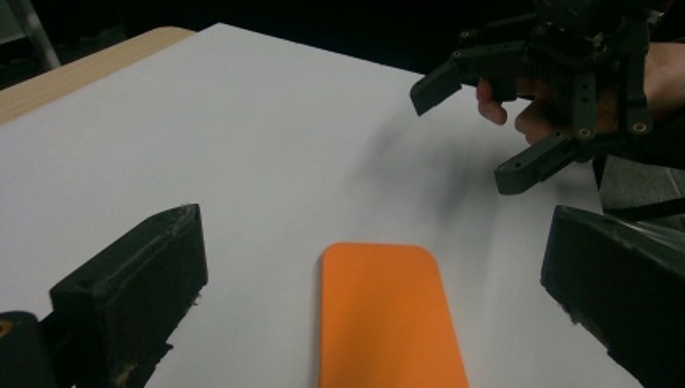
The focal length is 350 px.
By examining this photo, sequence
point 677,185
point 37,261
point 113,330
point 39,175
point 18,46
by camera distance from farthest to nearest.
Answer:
point 18,46
point 677,185
point 39,175
point 37,261
point 113,330

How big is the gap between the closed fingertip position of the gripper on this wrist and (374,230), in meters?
0.145

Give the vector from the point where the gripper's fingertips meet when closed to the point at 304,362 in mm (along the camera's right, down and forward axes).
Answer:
(-30, 83, 73)

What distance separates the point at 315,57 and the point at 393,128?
168mm

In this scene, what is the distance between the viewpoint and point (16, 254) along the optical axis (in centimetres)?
21.2

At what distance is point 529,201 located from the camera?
0.298 m

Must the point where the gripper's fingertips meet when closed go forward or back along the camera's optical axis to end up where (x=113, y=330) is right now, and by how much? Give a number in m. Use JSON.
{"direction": "back", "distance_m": 0.057}

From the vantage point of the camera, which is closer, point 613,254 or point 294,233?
point 613,254

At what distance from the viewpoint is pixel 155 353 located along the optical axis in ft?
0.222

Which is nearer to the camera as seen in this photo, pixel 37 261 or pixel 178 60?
pixel 37 261

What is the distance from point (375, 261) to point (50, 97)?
38.9cm

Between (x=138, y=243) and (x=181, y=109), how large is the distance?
1.012 feet

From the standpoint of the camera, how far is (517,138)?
1.194 feet

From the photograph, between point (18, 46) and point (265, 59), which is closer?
point (265, 59)

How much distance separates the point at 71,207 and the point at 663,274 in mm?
303

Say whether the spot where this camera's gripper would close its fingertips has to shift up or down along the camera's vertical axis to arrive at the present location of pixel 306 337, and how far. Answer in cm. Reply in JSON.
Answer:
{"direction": "down", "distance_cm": 7.3}

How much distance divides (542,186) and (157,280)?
327 mm

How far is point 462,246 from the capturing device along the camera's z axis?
25.5cm

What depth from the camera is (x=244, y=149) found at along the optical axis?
30.6 cm

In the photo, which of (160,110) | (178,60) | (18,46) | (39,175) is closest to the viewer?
(39,175)

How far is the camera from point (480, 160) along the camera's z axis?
0.330 metres

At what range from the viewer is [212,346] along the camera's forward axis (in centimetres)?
18.7

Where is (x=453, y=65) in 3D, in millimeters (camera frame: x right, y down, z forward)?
(79, -92, 250)

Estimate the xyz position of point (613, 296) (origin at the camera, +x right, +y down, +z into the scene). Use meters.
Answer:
(0.053, 0.020, 0.068)

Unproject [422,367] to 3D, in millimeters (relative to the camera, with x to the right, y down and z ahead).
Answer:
(41, 89, 180)

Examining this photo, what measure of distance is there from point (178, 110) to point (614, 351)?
1.178ft

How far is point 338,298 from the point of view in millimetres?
202
